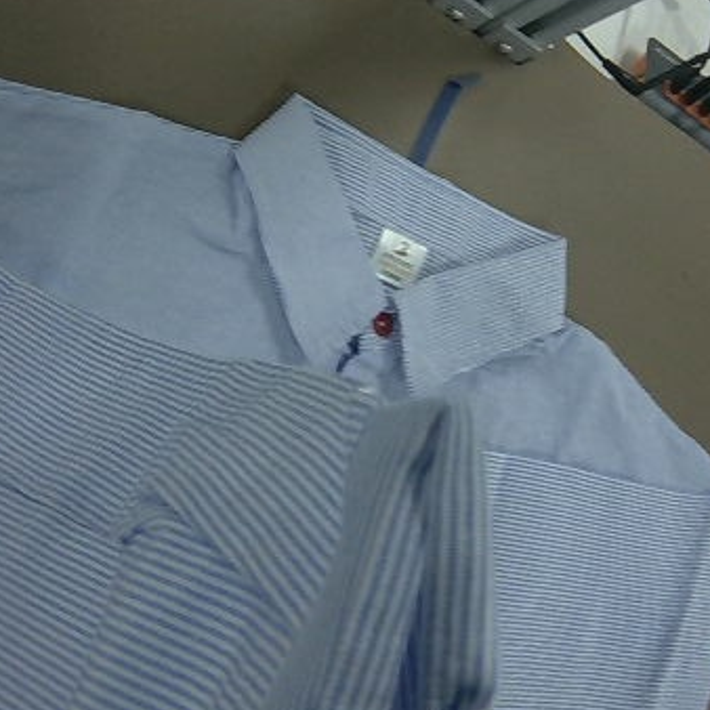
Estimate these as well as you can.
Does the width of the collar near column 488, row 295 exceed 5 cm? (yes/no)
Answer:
Yes.
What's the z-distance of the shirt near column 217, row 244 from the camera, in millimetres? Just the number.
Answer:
437
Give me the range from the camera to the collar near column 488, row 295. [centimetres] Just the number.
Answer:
49.2
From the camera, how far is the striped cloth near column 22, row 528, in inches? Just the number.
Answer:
15.1
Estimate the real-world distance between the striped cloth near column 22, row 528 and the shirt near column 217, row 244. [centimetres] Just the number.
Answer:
14.1
